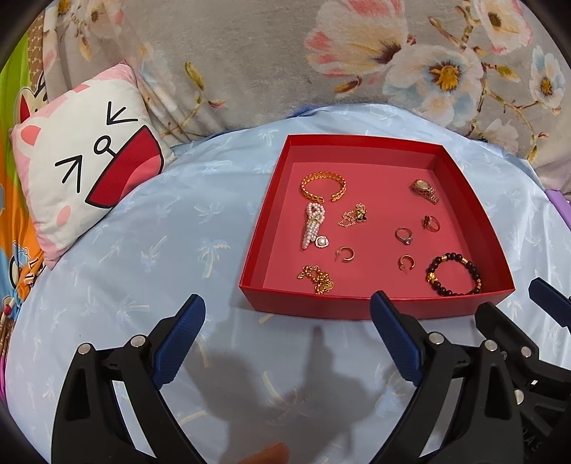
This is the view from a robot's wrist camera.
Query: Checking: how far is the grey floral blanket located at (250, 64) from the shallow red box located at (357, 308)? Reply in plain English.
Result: The grey floral blanket located at (250, 64) and the shallow red box located at (357, 308) sit about 0.406 meters from each other.
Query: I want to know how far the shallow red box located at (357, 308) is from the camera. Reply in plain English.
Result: The distance from the camera to the shallow red box located at (357, 308) is 0.146 meters.
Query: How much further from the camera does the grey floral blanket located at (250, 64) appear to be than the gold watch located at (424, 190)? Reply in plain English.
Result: The depth gap between the gold watch located at (424, 190) and the farther grey floral blanket located at (250, 64) is 0.063 meters.
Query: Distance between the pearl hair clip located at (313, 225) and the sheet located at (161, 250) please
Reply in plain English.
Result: The 3D distance between the pearl hair clip located at (313, 225) and the sheet located at (161, 250) comes to 0.190 meters.
